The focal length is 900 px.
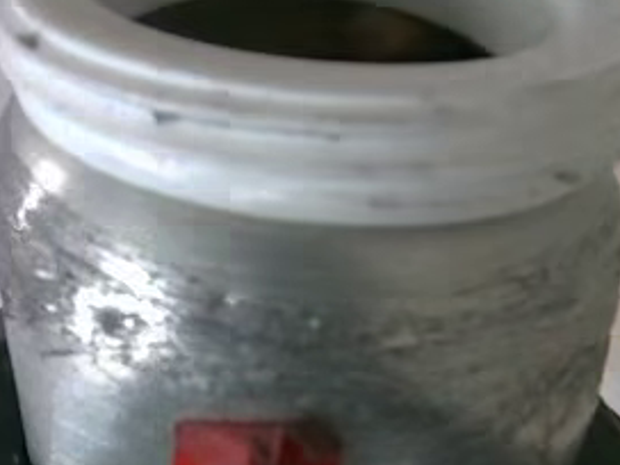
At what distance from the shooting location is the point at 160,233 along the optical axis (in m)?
0.053

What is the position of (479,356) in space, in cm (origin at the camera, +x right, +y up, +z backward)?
(1.0, -0.8, -5.8)

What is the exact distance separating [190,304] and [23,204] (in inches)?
0.53

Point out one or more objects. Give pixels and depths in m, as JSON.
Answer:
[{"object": "jar", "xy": [306, 379], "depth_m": 0.055}]

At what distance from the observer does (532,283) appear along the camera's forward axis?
59 mm

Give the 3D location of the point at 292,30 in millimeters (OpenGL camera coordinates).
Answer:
(-1, 15, -70)

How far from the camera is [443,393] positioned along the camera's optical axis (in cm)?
5.8

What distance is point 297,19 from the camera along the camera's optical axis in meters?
0.070

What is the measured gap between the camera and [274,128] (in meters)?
0.051

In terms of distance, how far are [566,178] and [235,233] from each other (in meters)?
0.021

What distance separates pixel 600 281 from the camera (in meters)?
0.063

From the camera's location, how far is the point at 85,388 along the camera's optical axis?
0.057 metres

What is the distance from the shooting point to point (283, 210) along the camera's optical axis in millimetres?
53

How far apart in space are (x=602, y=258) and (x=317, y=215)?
2.1 cm

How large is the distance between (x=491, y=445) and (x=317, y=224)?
2.0 centimetres
